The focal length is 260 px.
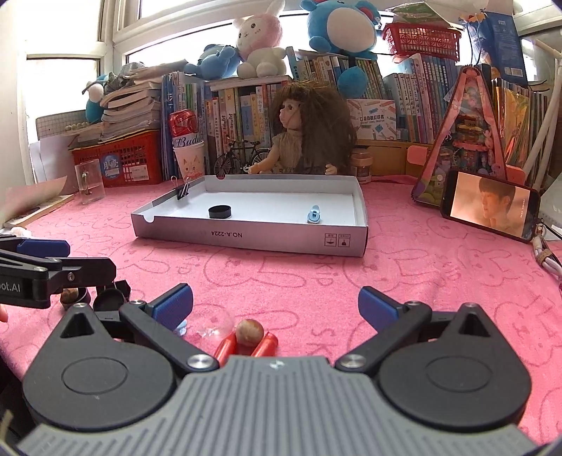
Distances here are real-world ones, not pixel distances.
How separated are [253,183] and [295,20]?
0.56 m

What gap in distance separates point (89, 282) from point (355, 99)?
58.8 cm

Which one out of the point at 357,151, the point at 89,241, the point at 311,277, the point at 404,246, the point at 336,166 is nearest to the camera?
the point at 311,277

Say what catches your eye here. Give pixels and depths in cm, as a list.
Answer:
- tray wall (167,203): 39.8 cm

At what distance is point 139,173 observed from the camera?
65.8 cm

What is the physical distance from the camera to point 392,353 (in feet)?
0.20

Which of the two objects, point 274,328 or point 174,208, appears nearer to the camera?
point 274,328

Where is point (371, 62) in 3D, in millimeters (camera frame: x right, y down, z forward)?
(231, -401, 533)

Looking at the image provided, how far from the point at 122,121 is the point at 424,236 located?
0.76 meters

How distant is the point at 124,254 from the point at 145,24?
3.042 feet

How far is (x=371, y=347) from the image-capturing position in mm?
61

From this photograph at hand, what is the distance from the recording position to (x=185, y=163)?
583 mm

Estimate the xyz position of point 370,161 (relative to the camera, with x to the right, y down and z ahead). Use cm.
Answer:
(19.6, -13.2, 52.3)

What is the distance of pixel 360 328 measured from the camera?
0.570 feet

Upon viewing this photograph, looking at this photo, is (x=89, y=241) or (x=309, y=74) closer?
(x=89, y=241)

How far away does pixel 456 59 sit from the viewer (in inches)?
18.13

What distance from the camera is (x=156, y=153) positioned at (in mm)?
640

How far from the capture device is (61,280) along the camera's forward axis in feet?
0.38
